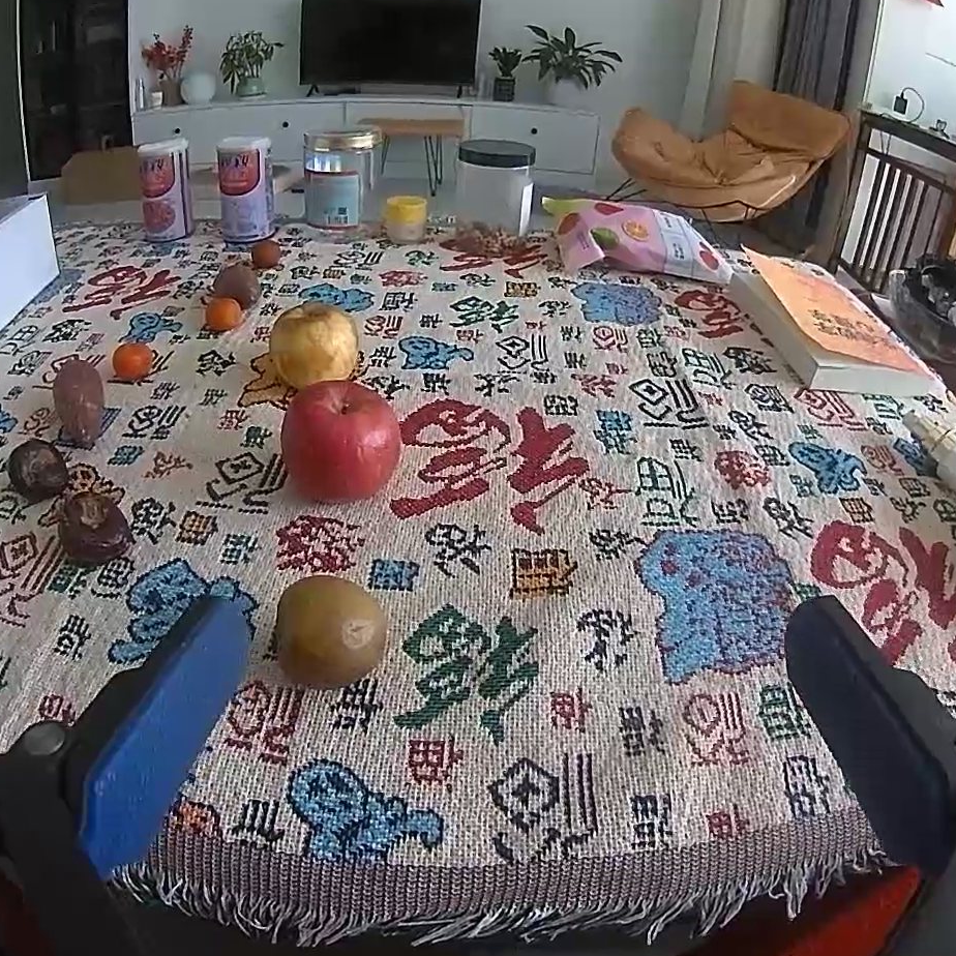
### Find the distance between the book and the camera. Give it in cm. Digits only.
49.5

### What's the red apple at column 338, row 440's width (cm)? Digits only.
6.3

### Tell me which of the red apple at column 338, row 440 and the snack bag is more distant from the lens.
snack bag

